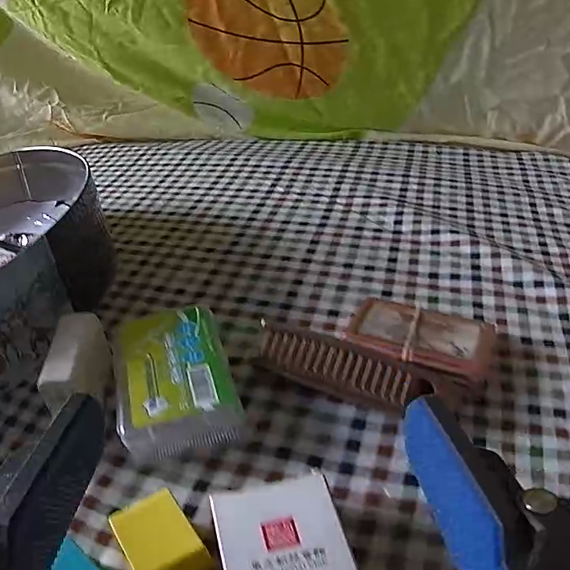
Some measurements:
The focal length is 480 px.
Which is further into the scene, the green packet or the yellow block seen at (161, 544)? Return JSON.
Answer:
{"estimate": "green packet"}
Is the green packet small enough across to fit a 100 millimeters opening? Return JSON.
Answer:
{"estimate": true}
